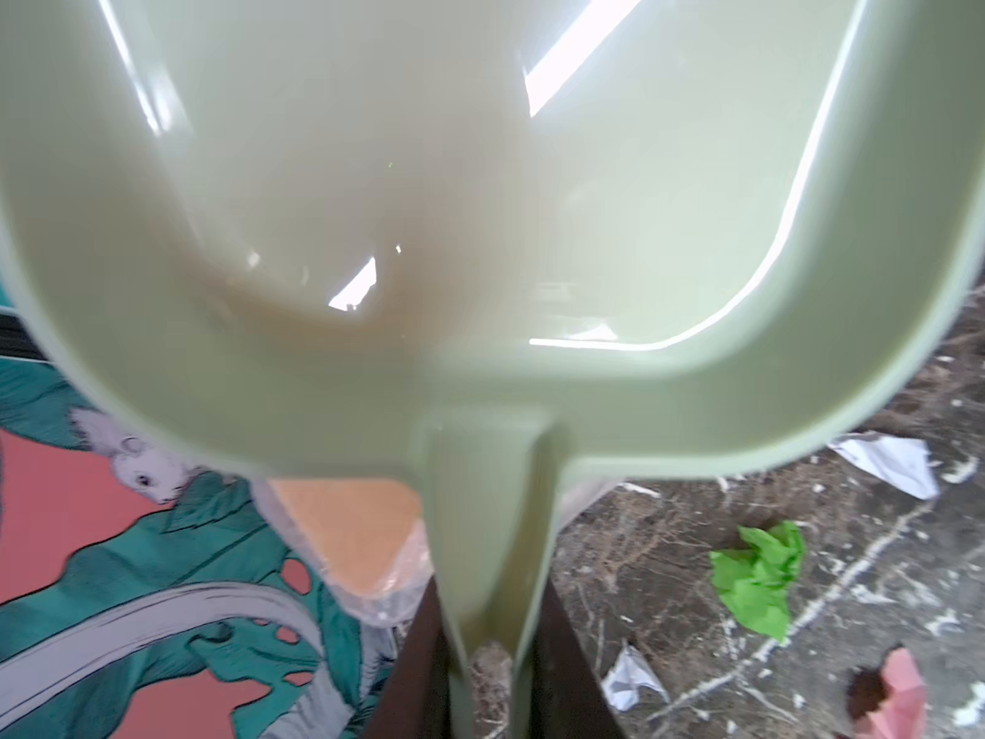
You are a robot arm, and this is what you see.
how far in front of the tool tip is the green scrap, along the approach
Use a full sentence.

Ignoring sideways offset, the green scrap is ahead of the fingertips along the gripper's axis by 14.4 centimeters.

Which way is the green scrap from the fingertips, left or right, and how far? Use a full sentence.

The lateral offset of the green scrap from the gripper fingertips is 20.0 centimeters right.

